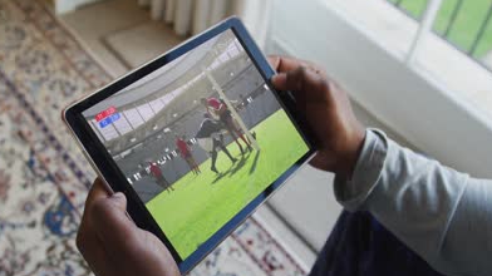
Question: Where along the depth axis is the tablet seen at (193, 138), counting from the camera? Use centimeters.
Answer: About 69.7 centimeters from the camera.

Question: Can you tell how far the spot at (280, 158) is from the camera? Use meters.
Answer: The camera is 0.744 meters from the spot at (280, 158).

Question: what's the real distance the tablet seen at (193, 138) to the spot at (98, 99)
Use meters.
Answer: That's roughly 0.110 meters.

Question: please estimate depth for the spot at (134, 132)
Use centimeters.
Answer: 66.2 centimeters, roughly.

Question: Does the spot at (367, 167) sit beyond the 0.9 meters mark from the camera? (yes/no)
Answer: No

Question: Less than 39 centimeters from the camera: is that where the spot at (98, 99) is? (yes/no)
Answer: No

